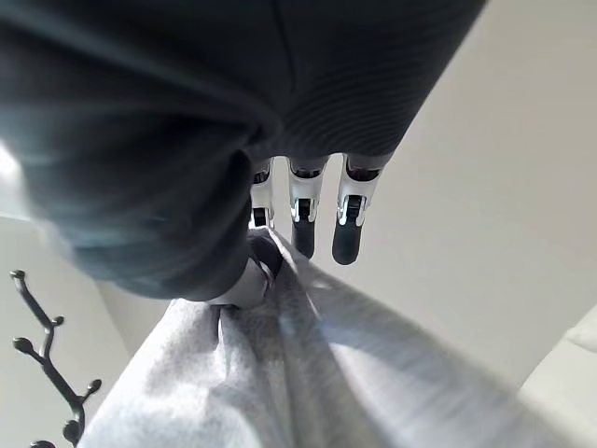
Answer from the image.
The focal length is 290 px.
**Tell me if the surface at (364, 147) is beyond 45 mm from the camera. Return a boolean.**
True

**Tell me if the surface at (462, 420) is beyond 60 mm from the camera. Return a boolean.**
True

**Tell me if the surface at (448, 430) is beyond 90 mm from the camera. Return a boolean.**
True

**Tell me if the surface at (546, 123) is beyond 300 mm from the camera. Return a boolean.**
True

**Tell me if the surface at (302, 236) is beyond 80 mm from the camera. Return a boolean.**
True

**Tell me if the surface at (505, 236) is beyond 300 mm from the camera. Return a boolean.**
True

